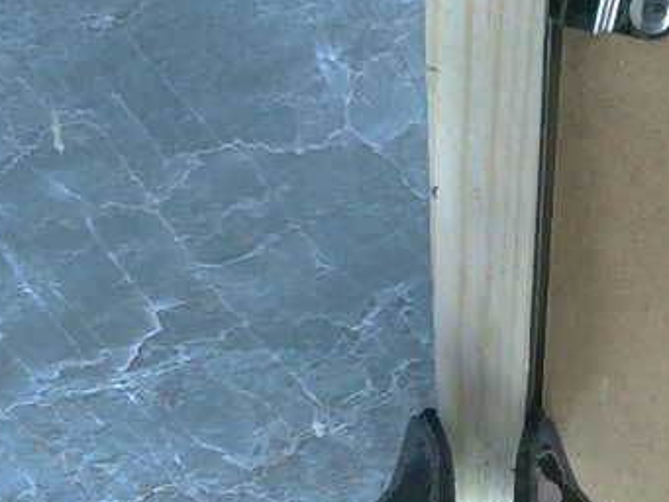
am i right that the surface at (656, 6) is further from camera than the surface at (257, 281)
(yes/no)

no

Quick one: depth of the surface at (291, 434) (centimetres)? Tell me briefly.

Its depth is about 17.7 cm.

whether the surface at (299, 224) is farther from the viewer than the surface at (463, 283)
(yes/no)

yes

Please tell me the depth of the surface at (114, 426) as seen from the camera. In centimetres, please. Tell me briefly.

Looks like 19.0 cm.

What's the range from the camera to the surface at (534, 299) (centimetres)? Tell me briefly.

The depth is 13.5 cm.

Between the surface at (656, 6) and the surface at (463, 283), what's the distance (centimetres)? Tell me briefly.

Close to 4.7 cm.

